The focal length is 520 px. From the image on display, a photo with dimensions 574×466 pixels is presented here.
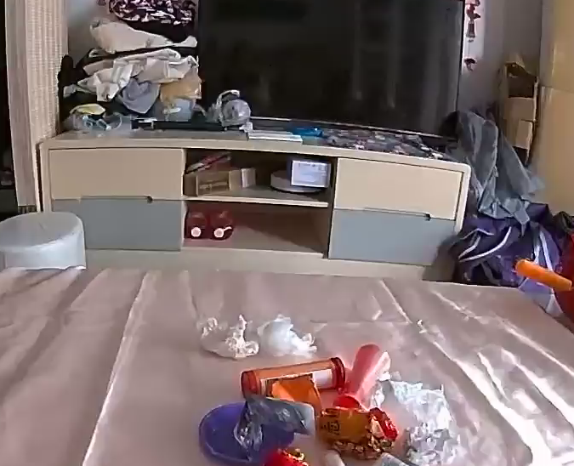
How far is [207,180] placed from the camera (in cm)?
177.9

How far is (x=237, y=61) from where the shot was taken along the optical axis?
6.424 feet

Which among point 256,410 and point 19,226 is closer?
point 256,410

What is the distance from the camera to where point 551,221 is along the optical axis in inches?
71.89

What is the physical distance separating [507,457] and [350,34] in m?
1.875

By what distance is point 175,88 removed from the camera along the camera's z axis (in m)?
1.872

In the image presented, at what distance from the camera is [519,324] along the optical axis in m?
0.675

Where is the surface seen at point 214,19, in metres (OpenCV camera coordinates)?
(-0.247, -0.835, 1.905)

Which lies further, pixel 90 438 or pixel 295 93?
pixel 295 93

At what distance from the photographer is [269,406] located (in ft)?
1.292

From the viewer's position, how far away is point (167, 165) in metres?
1.687

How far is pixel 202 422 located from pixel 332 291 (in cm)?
35.1

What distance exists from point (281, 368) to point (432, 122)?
187.1cm

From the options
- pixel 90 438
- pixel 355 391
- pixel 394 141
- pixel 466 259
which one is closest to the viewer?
pixel 90 438

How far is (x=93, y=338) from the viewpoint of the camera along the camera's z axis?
53.1 cm

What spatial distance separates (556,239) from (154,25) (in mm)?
1680

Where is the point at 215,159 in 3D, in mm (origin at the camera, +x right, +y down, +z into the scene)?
(-241, -259, 1802)

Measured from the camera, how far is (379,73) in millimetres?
2050

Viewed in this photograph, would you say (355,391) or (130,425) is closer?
(130,425)

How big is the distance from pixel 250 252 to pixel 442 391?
52.59 inches

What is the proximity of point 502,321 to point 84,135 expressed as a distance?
1.473 m

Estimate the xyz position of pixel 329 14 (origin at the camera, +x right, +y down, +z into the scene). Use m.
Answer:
(0.191, -0.876, 1.968)

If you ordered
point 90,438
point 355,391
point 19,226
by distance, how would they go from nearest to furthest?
point 90,438
point 355,391
point 19,226
